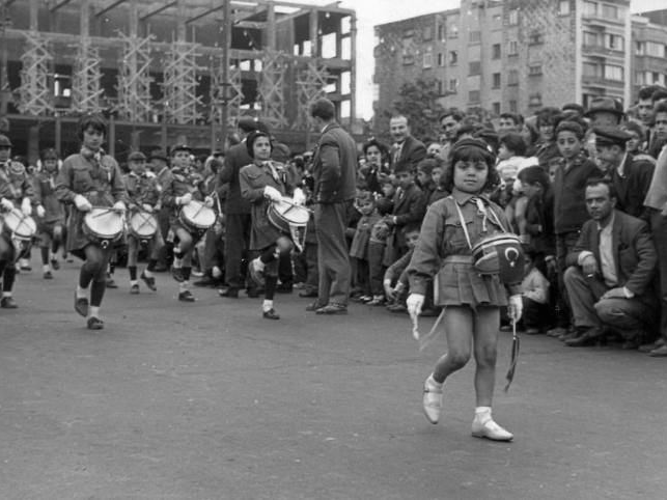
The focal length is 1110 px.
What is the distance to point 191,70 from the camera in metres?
58.7

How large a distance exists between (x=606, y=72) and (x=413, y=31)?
12832mm

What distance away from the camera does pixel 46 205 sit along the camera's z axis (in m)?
19.7

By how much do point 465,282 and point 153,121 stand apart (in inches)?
2076

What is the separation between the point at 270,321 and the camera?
474 inches

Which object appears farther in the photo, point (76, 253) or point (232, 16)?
point (232, 16)

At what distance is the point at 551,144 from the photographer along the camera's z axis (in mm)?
12680

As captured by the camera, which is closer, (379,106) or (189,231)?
(189,231)

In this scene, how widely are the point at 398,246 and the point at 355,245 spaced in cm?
129

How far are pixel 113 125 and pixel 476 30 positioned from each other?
22.7 meters

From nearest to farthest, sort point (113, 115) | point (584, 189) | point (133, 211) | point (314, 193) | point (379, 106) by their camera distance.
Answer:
point (584, 189)
point (314, 193)
point (133, 211)
point (113, 115)
point (379, 106)

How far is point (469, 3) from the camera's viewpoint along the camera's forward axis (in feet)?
202

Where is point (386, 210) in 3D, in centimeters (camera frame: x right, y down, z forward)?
(65, -49, 1367)

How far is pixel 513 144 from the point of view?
12.9 m

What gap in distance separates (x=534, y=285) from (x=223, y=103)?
21851 mm

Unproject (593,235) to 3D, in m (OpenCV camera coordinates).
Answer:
(2.43, -0.13, 10.38)

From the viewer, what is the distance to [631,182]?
10.3 metres

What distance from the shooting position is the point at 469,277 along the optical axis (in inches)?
256

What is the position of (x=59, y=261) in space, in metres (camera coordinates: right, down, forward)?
(-5.58, 0.24, 22.51)

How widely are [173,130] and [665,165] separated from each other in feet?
162

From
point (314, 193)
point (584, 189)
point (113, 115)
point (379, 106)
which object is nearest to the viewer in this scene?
point (584, 189)

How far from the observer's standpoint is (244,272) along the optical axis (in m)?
15.8

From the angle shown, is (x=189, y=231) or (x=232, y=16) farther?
(x=232, y=16)
